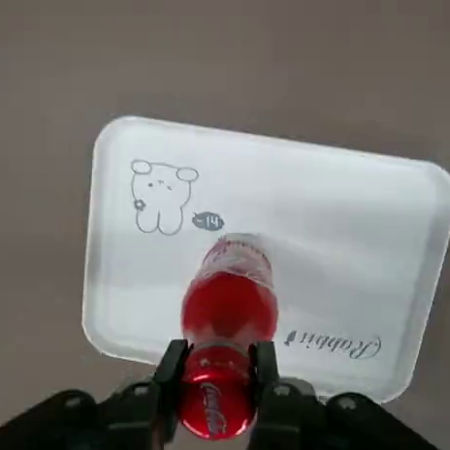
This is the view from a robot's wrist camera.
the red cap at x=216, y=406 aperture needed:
0.023 m
